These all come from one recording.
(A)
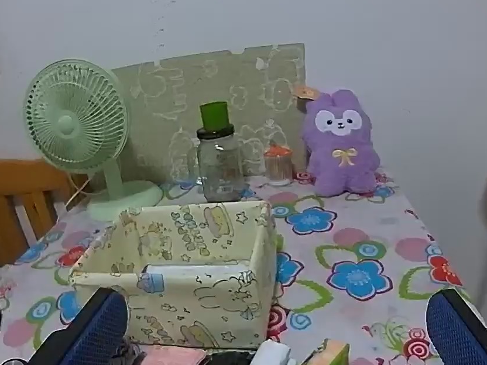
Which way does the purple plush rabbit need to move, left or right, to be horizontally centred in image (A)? Left.
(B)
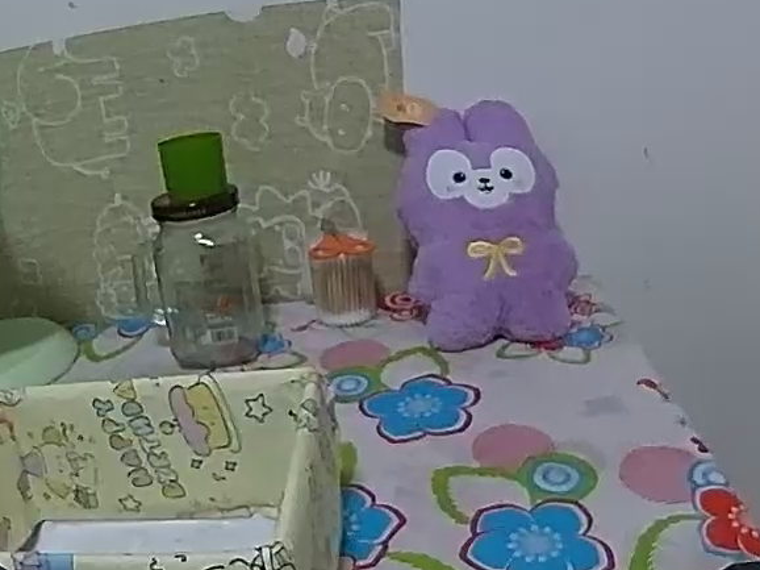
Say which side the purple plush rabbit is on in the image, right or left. Right.
